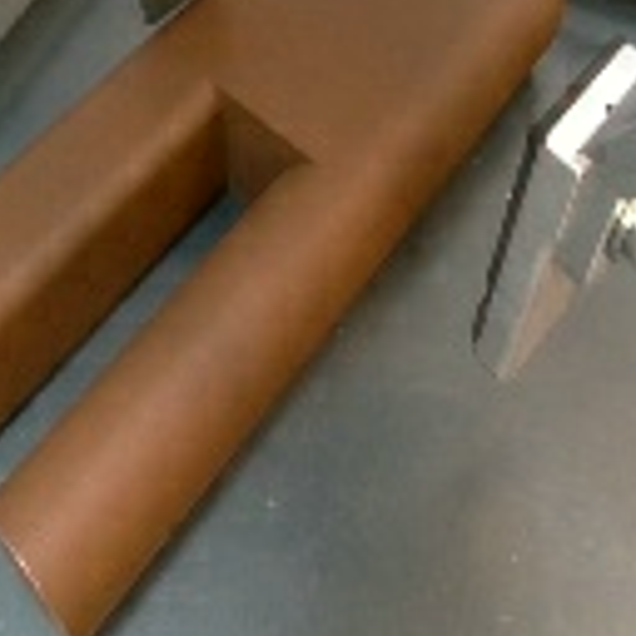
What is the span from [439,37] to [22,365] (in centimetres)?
9.9

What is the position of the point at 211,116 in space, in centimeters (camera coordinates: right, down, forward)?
(-2.2, -3.1, 15.9)

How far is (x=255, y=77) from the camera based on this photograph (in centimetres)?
16.0

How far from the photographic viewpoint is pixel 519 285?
12.8 centimetres

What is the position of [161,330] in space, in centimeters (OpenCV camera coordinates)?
(-2.7, 0.2, 13.3)

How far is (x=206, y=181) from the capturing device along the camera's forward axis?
0.167m

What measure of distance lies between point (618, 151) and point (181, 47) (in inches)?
3.69

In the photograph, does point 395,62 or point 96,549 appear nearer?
point 96,549

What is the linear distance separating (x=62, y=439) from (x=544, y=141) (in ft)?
0.267

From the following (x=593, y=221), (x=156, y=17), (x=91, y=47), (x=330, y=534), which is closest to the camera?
(x=593, y=221)

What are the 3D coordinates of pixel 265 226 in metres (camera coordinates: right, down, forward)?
(-0.010, -0.013, 0.144)

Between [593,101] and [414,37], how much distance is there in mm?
61

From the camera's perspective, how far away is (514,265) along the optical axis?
126 millimetres

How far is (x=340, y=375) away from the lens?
155 mm

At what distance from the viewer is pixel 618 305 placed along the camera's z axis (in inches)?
6.45

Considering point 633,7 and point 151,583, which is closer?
point 151,583

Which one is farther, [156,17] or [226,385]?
[156,17]

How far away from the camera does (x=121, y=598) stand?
0.412ft

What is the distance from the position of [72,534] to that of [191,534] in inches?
1.11

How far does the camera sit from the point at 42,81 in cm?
19.4

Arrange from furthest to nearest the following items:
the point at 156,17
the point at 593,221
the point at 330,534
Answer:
the point at 156,17
the point at 330,534
the point at 593,221

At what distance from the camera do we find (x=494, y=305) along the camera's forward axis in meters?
0.134
